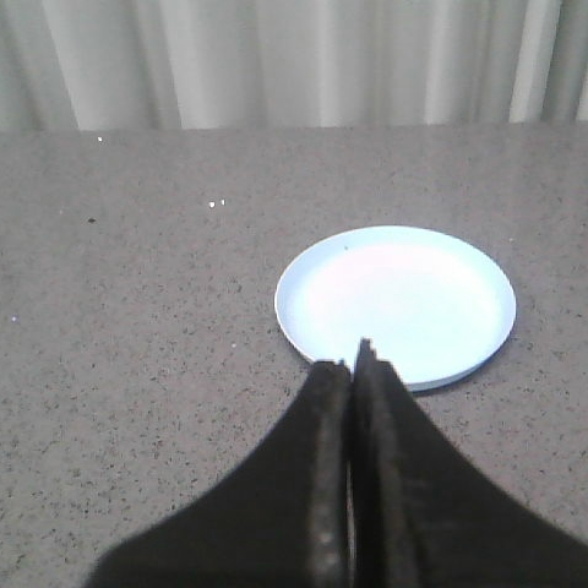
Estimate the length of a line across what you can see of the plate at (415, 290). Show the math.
Real size ≈ 18.3 cm
Opposite edges: (284, 271), (508, 334)
Apparent size = sqrt((508 - 284)^2 + (334 - 271)^2) = 233 px
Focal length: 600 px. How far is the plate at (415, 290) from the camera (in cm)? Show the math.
Depth = focal length * real size / apparent size = 600 * 18.3 / 233 = 47.1 cm
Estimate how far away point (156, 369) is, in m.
0.434
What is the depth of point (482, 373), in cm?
42.7
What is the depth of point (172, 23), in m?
0.682
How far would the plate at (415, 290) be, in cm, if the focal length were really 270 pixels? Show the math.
Depth = focal length * real size / apparent size = 270 * 18.3 / 233 = 21.2 cm
